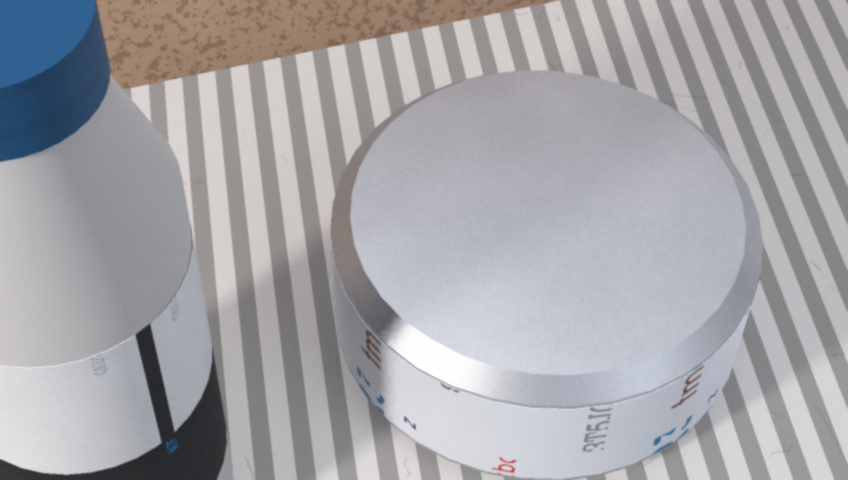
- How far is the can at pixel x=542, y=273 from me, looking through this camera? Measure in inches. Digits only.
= 11.1
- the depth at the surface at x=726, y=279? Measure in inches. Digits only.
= 11.1
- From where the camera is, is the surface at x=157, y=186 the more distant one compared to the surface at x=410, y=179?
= Nope.
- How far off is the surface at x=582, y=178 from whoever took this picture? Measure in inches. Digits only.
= 11.7
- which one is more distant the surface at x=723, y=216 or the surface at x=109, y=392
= surface at x=723, y=216
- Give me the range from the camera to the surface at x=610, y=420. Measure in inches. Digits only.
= 10.8
